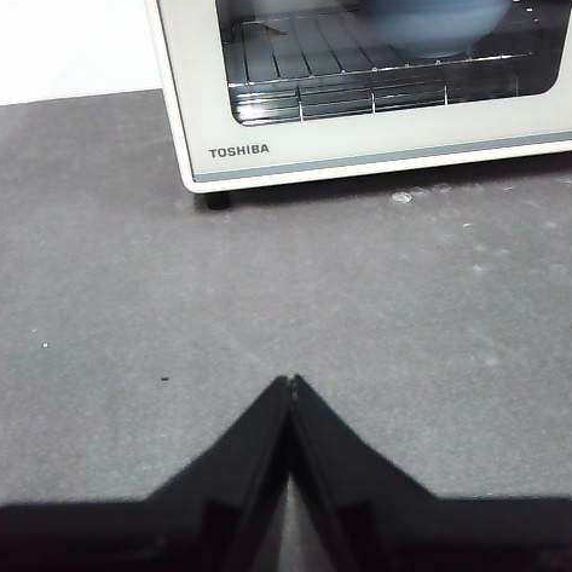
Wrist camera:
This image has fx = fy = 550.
Prompt: Which way must you shift to be aligned with the blue bowl at pixel column 433, row 24: left or right?
Response: My answer: right.

Prompt: Looking at the wrist camera feed, what's the up/down separation between the blue bowl at pixel column 433, row 24 and the gripper's pointing line (millimetres)? No need to be exact.
Response: 103 mm up.

Prompt: Approach-axis distance from fingertips to the blue bowl at pixel column 433, row 24, please. Give it in millimetres. No need to be exact.
Response: The blue bowl at pixel column 433, row 24: 292 mm.

